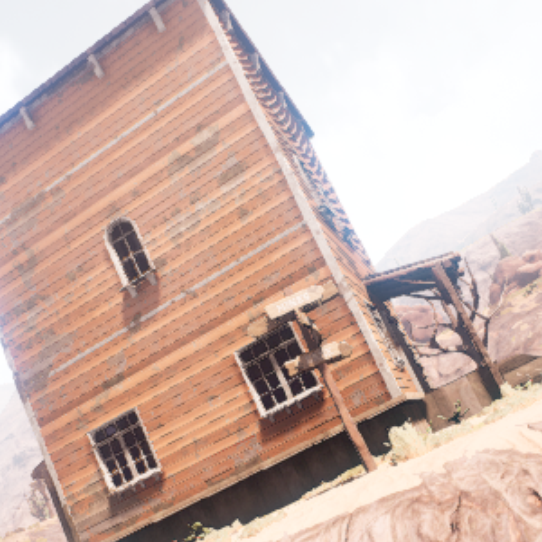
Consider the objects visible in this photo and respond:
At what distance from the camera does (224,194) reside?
12849 millimetres

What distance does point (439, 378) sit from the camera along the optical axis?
108 feet

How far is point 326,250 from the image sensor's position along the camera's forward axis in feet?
38.6

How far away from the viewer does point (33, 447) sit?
73.9m

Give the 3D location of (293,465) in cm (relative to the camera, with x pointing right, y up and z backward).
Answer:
(46, -396, -1122)

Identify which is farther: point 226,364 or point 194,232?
point 194,232

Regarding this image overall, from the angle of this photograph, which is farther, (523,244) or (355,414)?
(523,244)

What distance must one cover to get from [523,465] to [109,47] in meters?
13.2

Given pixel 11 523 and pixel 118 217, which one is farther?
pixel 11 523

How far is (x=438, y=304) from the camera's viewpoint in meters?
67.8

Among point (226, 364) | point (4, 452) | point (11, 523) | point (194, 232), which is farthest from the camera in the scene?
point (4, 452)

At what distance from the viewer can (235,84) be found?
1324 cm

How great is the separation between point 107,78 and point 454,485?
41.0 ft

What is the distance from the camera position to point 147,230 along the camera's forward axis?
43.9 ft

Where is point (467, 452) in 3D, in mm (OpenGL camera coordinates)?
(2007, -1857, -5563)

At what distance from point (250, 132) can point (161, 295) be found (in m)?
3.93

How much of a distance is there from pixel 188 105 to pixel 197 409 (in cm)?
660

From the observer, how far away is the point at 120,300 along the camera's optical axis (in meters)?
13.3

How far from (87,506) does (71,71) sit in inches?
395

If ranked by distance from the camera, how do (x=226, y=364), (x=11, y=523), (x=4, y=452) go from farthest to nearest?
(x=4, y=452), (x=11, y=523), (x=226, y=364)

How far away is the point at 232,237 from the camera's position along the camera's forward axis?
1259cm

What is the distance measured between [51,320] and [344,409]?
26.1ft

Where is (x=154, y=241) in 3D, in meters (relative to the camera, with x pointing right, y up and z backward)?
(-2.53, 0.55, -13.27)
